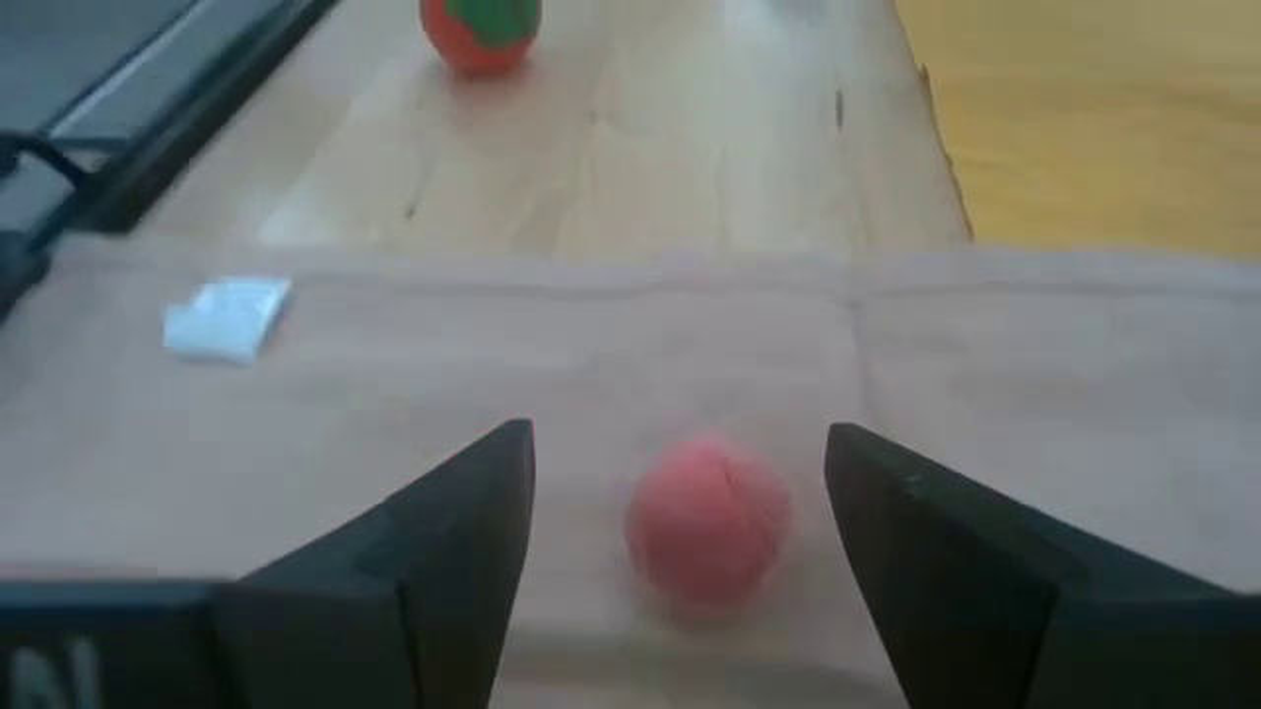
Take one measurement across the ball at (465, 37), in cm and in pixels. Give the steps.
True span ≈ 3.9 cm
Opposite edges: (428, 37), (534, 37)
Span in pixels = 534 − 428 = 106 px
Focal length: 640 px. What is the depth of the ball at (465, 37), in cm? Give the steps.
Depth = focal length × true span / span in pixels = 640 × 3.9 / 106 = 23.5 cm
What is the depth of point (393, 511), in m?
0.071
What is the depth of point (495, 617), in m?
0.082
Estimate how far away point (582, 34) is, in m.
0.271
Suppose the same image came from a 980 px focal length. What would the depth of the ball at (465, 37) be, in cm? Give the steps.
Depth = focal length × true span / span in pixels = 980 × 3.9 / 106 = 36.1 cm
